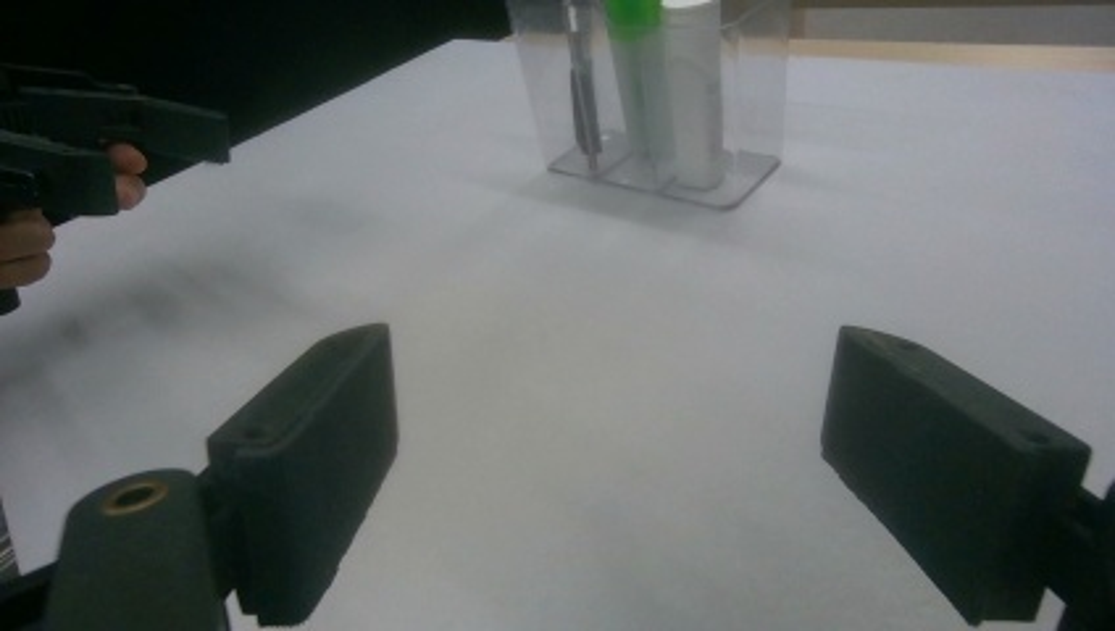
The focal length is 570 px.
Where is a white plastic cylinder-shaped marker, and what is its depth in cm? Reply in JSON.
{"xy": [695, 138], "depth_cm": 26.4}
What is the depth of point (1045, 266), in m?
0.21
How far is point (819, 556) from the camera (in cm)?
15.2
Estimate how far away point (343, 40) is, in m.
0.66
